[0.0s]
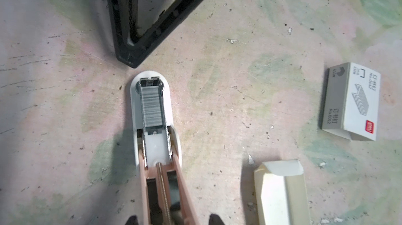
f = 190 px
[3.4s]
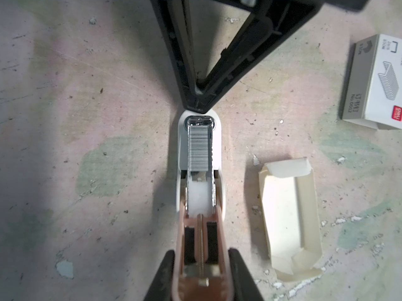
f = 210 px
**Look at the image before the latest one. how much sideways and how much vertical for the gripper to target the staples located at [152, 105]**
Shift 0.01 meters to the left and 0.04 meters up.

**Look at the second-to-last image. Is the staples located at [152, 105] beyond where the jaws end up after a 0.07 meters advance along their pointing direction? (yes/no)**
no

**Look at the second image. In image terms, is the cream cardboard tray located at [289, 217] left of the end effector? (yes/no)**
no

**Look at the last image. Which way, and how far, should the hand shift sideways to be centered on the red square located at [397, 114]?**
Around 0.13 meters to the right.

